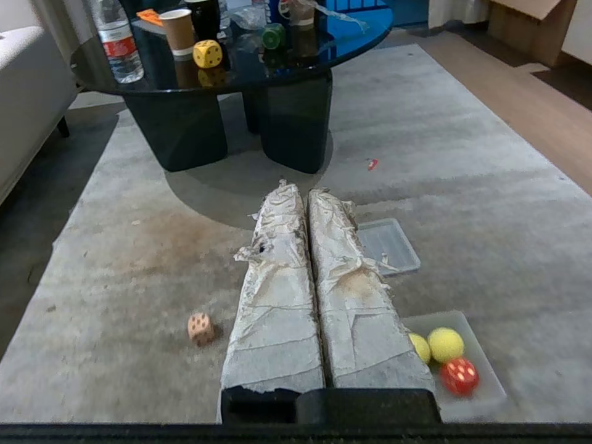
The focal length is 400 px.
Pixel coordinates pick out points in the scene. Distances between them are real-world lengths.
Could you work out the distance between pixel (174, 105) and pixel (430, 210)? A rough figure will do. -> 82 centimeters.
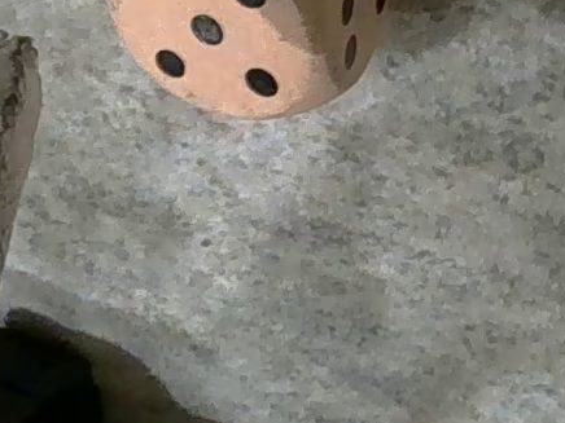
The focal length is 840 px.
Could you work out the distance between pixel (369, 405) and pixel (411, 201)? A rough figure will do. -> 12 centimeters.
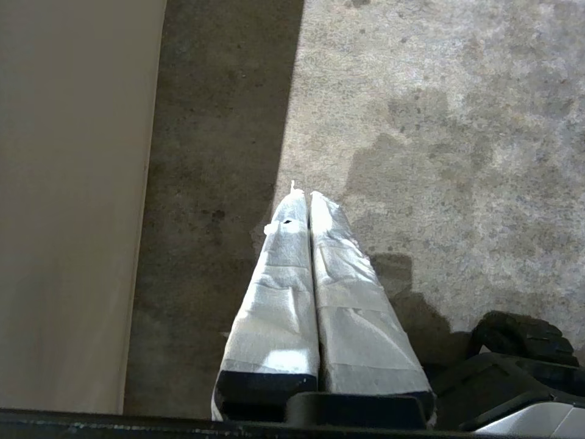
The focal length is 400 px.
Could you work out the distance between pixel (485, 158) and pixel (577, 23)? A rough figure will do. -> 20 centimeters.
